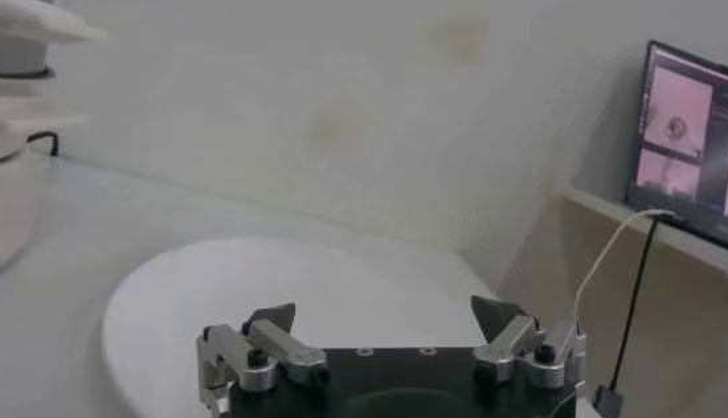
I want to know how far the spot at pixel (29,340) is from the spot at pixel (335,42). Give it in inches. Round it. 20 inches
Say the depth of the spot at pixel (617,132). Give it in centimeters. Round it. 76 centimeters
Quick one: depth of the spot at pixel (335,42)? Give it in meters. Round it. 0.64 meters
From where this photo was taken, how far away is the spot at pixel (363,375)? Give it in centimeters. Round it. 15 centimeters
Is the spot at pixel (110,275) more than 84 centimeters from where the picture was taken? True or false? false
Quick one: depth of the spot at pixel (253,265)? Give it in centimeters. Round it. 43 centimeters
